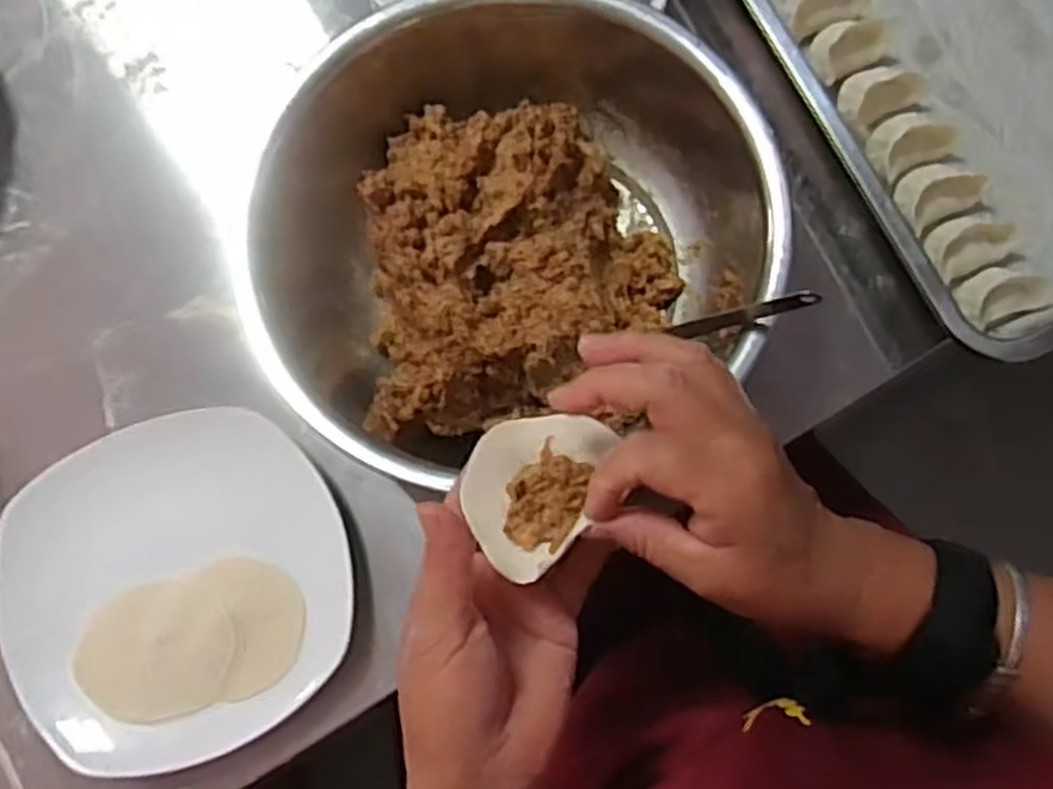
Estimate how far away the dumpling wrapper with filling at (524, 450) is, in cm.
36.6
